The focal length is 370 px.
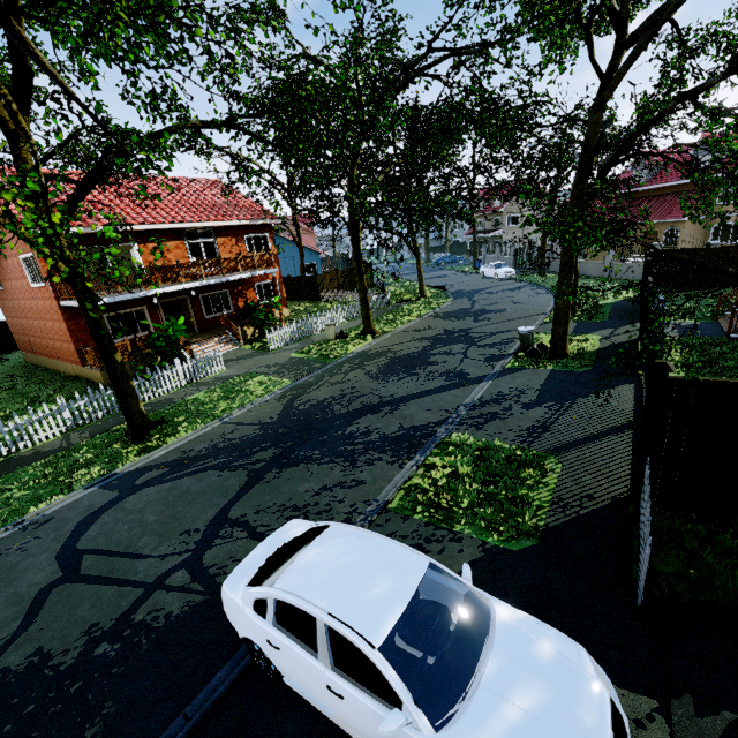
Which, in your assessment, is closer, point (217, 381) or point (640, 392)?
point (640, 392)

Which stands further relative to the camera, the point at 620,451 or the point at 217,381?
the point at 217,381

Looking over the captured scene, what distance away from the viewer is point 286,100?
13.9m

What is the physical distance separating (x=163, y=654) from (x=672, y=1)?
62.3 ft

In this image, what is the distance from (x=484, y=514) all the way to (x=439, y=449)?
2.52m

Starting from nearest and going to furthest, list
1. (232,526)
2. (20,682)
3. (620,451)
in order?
(20,682) < (232,526) < (620,451)

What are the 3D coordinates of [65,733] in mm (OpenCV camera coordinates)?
(-3593, 4316, 4363)

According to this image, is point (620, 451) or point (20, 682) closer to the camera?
point (20, 682)

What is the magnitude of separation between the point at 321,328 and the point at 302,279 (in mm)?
12005

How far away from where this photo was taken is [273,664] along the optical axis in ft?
14.4

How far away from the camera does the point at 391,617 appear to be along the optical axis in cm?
371

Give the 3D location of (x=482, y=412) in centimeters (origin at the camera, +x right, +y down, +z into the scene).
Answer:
(326, 124, 1058)

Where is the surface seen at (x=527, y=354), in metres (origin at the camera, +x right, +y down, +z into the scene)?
(6.06, -0.55, 14.11)

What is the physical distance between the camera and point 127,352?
54.9 feet

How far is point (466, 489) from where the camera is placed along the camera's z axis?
24.4ft

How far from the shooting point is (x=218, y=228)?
2180 cm

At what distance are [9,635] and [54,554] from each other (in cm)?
175

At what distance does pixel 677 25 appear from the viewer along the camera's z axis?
412 inches

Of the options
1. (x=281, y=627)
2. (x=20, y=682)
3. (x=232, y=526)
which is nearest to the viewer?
(x=281, y=627)

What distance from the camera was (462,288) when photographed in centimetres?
3184

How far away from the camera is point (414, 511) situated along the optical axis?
7.14 meters

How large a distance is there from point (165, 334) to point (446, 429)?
13.4m

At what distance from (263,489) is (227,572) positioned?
7.19ft
